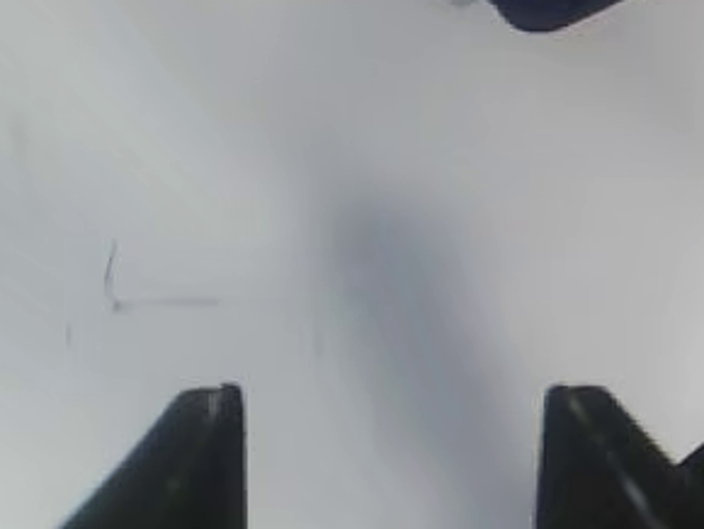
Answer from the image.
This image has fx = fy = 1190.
Query: Now find how far pixel (98, 428) is from pixel (13, 49). Measure in cm. Round it. Number only.
Result: 12
Query: Can you tell how far pixel (362, 387) is from the camera? Measure in cm. Round it. Number only.
Result: 38
Query: Is pixel (98, 428) out past 64 cm from the camera?
Result: no
Query: How far does pixel (307, 180) lie from the point of view of this shot? Measure in cm. Round it. Number only.
Result: 38
Query: i need the depth for pixel (251, 234)
Measure in cm. Round it. Number only.
Result: 38
